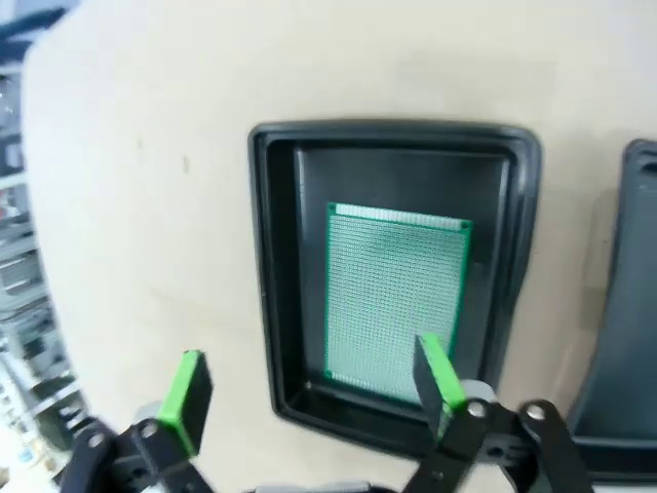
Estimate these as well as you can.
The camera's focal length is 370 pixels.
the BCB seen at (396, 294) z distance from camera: 20.5 cm
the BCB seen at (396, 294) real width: 7.9 cm
